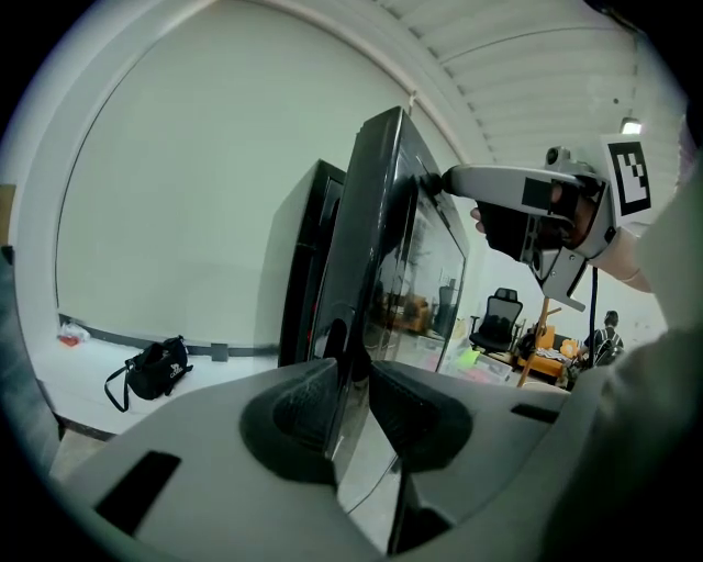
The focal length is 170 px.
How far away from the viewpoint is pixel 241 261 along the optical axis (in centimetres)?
60.2

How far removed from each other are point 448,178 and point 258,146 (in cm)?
79.9

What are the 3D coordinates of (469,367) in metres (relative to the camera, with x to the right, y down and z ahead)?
(1.266, 0.983, 1.461)

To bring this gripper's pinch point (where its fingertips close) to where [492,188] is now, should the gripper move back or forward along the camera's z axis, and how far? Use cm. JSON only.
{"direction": "back", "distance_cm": 2.7}

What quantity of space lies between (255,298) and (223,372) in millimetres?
363

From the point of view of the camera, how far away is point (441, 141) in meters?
1.296

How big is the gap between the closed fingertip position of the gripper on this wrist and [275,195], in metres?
0.741

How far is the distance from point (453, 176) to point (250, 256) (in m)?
0.721

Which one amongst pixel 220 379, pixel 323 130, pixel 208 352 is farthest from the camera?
pixel 323 130

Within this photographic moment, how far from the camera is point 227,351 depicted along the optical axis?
619 millimetres

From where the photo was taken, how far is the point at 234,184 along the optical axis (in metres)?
0.525

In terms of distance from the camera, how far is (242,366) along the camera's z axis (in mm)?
635

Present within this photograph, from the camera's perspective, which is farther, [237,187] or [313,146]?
[313,146]

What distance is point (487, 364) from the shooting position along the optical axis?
4.841 ft

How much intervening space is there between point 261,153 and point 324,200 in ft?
2.196

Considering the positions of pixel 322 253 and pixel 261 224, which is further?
pixel 261 224

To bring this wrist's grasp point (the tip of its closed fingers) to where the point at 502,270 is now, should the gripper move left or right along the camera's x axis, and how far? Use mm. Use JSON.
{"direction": "right", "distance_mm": 2205}

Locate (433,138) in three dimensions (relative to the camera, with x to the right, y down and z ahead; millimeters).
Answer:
(761, -1325, 1216)

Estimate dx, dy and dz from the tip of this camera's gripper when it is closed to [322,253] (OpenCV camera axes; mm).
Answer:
(-45, -82, 84)

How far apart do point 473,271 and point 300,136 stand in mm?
2463

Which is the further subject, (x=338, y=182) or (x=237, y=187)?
(x=237, y=187)

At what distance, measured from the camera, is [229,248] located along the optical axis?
1.855 feet

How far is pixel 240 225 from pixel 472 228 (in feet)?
8.275

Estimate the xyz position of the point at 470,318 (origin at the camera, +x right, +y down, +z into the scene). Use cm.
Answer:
(161.5, 57.5, 197.6)

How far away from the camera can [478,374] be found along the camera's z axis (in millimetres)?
1321

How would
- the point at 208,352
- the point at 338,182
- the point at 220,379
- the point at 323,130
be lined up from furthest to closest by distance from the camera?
the point at 323,130 → the point at 208,352 → the point at 220,379 → the point at 338,182

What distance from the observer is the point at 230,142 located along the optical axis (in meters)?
0.465
